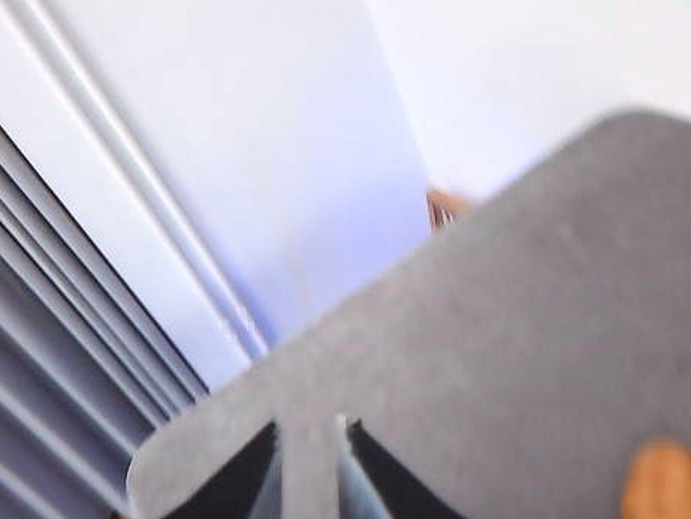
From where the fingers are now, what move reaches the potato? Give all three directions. Right 24.0 centimeters, then down 22.0 centimeters, then forward 26.1 centimeters.
